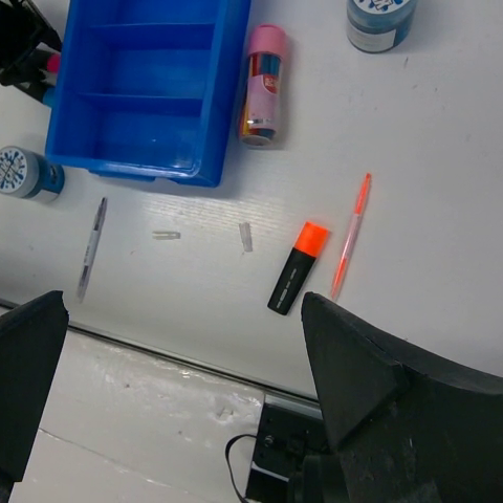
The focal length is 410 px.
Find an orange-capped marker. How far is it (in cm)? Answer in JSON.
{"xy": [307, 250], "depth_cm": 44.1}
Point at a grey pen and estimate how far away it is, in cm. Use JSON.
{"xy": [100, 219], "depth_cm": 54.8}
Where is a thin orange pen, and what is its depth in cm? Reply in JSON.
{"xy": [361, 204], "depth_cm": 43.3}
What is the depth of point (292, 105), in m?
0.466
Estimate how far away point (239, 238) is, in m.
0.483
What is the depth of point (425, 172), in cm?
41.7
